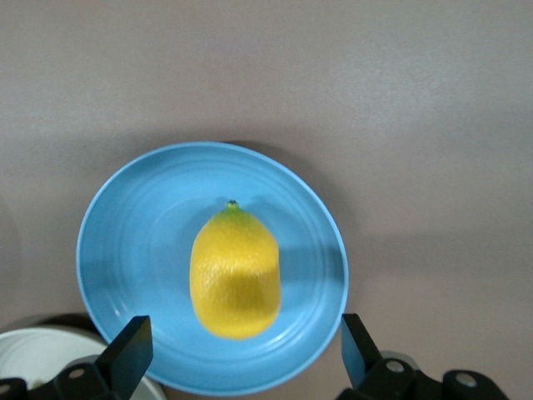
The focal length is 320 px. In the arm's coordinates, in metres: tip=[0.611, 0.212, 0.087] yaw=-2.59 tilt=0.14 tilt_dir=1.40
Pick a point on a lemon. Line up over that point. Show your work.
Lemon: pixel (236, 285)
Where the gripper would land: (254, 289)
Offset right in the image ≈ -0.011 m
Offset up in the image ≈ 0.003 m
Image right, in the arm's axes = (cos(yaw), sin(yaw)) = (cos(-2.59), sin(-2.59)) = (-0.852, -0.524)
Image up, in the arm's axes = (-sin(yaw), cos(yaw)) = (0.524, -0.852)
Move = offset right × image right + offset up × image up = -0.011 × (-0.852, -0.524) + 0.003 × (0.524, -0.852) = (0.011, 0.003) m
Target = tip + move = (0.611, 0.212) + (0.011, 0.003) = (0.622, 0.215) m
Distance to move = √(0.011² + 0.003²) = 0.011 m
Already lined up (within 0.02 m)? 0.011 < 0.02, so yes
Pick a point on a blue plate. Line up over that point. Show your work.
Blue plate: pixel (145, 217)
Where the gripper would land: (254, 289)
Offset right in the image ≈ -0.090 m
Offset up in the image ≈ 0.029 m
Image right, in the arm's axes = (cos(yaw), sin(yaw)) = (cos(-2.59), sin(-2.59)) = (-0.852, -0.524)
Image up, in the arm's axes = (-sin(yaw), cos(yaw)) = (0.524, -0.852)
Move = offset right × image right + offset up × image up = -0.090 × (-0.852, -0.524) + 0.029 × (0.524, -0.852) = (0.092, 0.022) m
Target = tip + move = (0.611, 0.212) + (0.092, 0.022) = (0.703, 0.234) m
Distance to move = √(0.092² + 0.022²) = 0.095 m
Already lined up (within 0.02 m)? 0.095 ≥ 0.02, so no
